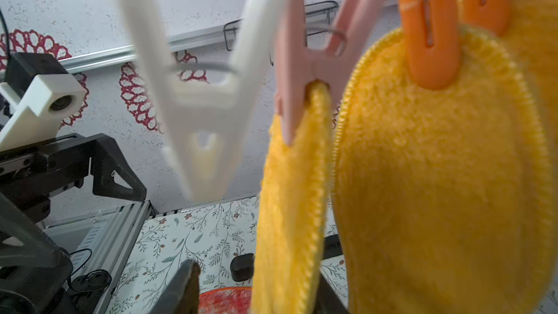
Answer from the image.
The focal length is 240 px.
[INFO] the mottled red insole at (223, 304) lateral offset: Left: 40 millimeters
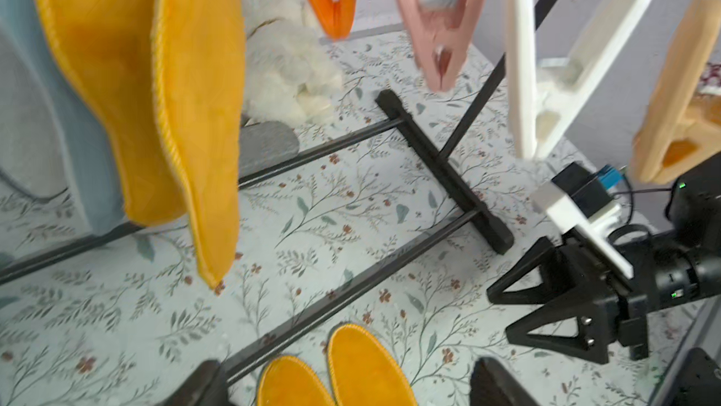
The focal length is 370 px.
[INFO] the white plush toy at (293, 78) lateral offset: Left: 88 millimeters
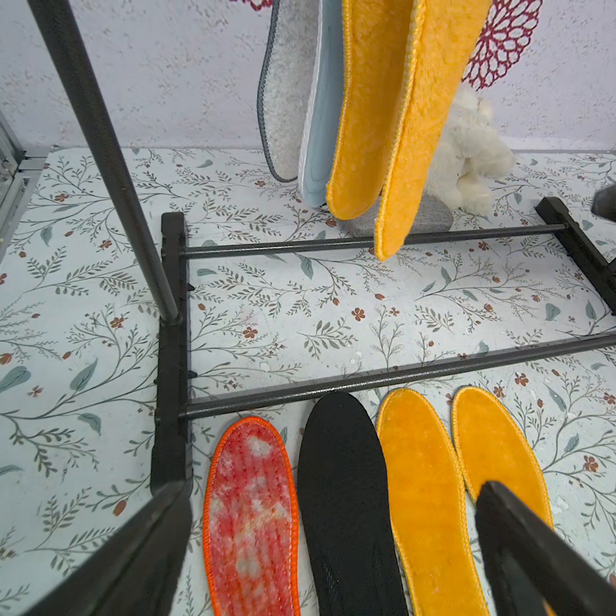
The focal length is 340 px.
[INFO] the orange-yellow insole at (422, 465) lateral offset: Right: 72 millimeters
